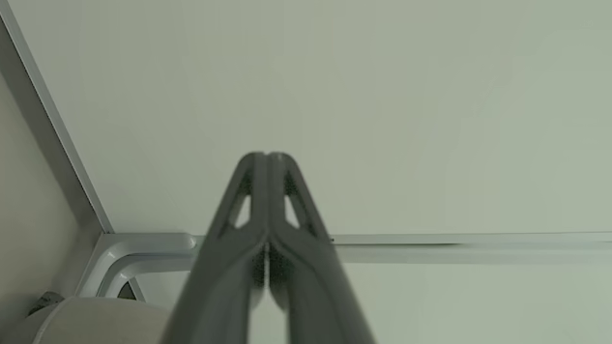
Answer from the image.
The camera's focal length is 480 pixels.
Query: Is the spot at 529,21 further away from the camera than the spot at 510,129?
[A] No
[B] Yes
Result: A
Query: Give the 3D distance separating the spot at 510,129 and the spot at 503,201.
[A] 5.5in
[B] 2.5in
[C] 1.2in
[D] 0.5in
Result: A
Query: Which object has the greater depth, the spot at 517,19 or the spot at 503,201?
[A] the spot at 517,19
[B] the spot at 503,201
Result: B
Query: What's the distance between the spot at 595,198 and the spot at 529,21?
[A] 4.3in
[B] 12.8in
[C] 7.4in
Result: B
Query: Estimate the true distance between the spot at 408,174 and the spot at 77,248.
[A] 24.7in
[B] 15.4in
Result: A
Query: How far away from the viewer does the spot at 77,248 sit?
[A] 59.8in
[B] 34.6in
Result: B
Query: Along the viewing direction, how far away is the spot at 408,174?
[A] 29.2in
[B] 14.8in
Result: A
Query: What's the depth of the spot at 595,198 in this frame?
[A] 139.6in
[B] 29.5in
[C] 64.2in
[D] 303.5in
Result: B
